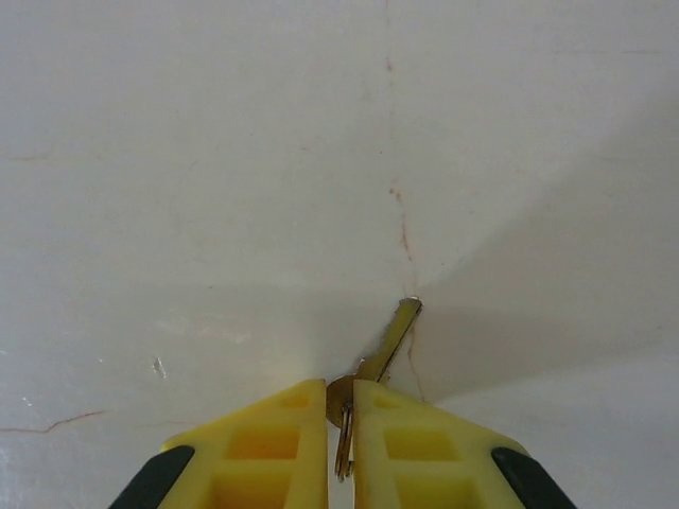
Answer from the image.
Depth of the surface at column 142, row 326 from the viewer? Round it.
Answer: Around 10 cm
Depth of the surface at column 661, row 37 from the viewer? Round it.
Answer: Around 8 cm
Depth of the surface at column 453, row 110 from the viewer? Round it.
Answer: Around 8 cm
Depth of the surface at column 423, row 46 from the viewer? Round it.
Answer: Around 8 cm
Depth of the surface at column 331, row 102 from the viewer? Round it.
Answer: Around 8 cm
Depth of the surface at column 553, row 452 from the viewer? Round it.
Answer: Around 9 cm
